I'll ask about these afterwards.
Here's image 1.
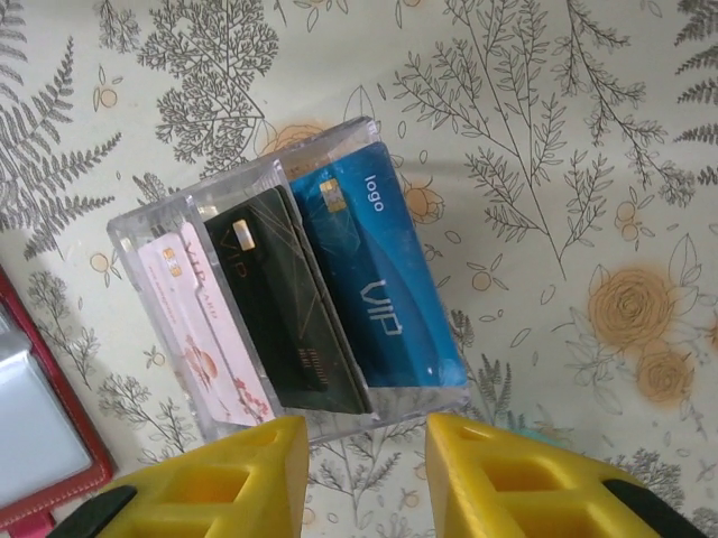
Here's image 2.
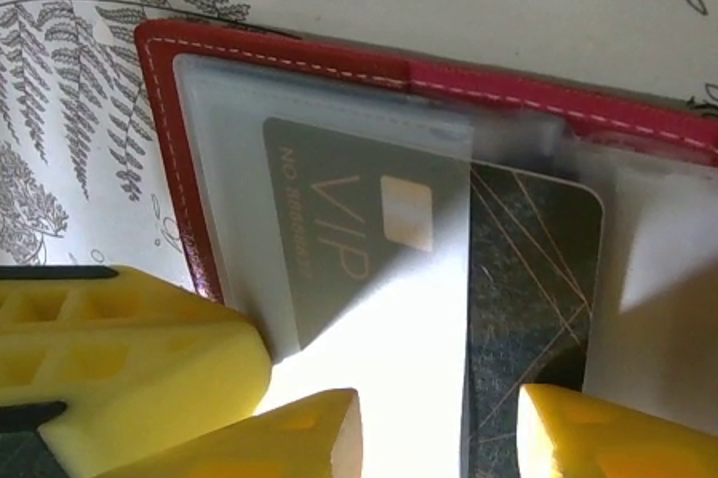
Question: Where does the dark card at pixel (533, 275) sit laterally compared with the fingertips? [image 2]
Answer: 1.2 cm right

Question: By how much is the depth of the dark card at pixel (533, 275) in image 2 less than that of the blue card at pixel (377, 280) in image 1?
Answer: 6.9 cm

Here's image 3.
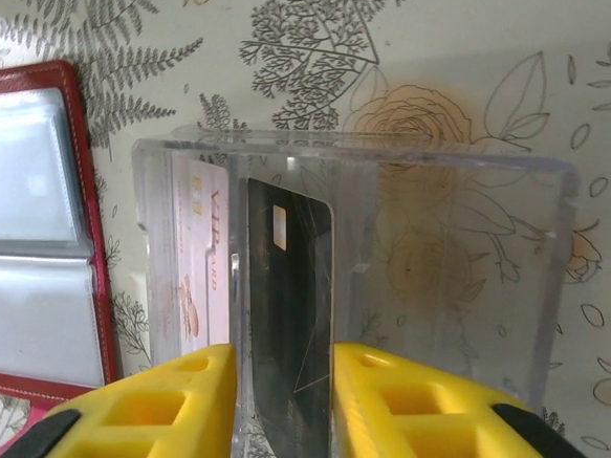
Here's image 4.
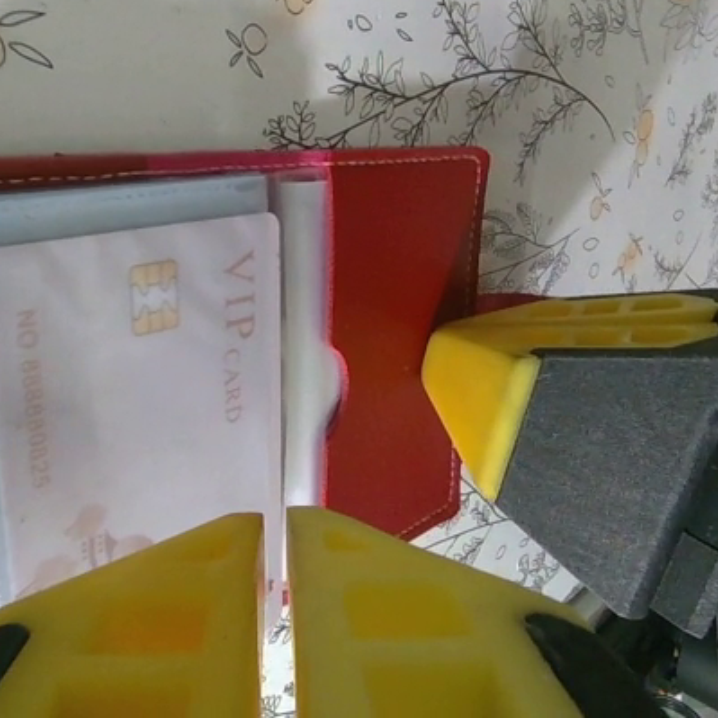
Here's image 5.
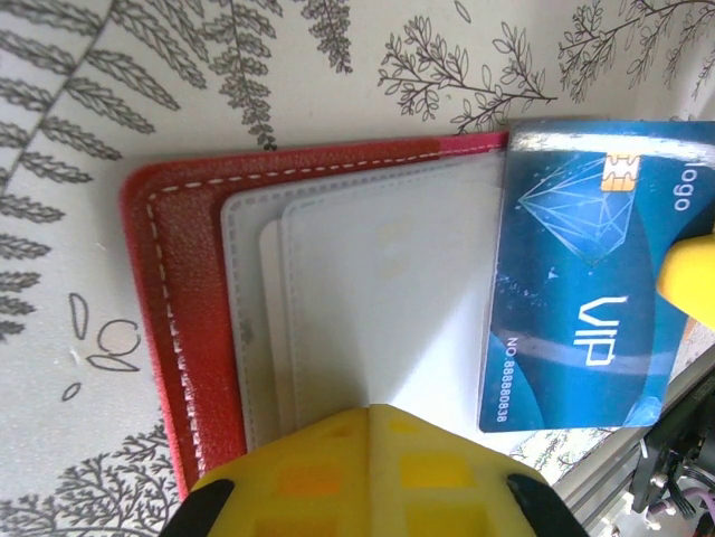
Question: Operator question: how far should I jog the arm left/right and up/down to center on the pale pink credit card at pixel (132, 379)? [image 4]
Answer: 2.3 cm left; 1.0 cm up

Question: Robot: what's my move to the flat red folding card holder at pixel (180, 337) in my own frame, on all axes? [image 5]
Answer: 3.0 cm left; 3.2 cm up; 1.2 cm back

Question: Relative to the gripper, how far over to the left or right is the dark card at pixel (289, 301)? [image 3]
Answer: 0.2 cm right

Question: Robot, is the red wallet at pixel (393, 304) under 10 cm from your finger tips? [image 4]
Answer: yep

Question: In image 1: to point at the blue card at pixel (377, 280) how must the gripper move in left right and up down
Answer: 0.5 cm right; 0.3 cm up

